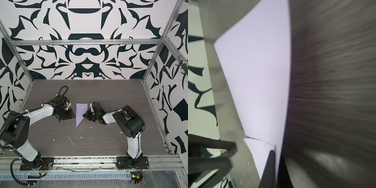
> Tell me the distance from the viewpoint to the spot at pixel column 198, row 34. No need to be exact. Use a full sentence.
From the lens, the spot at pixel column 198, row 34 is about 20 inches away.
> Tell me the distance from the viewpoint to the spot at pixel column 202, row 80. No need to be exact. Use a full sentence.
From the lens, the spot at pixel column 202, row 80 is about 21 inches away.
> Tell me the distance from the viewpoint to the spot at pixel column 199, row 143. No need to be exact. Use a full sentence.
From the lens, the spot at pixel column 199, row 143 is about 6 inches away.
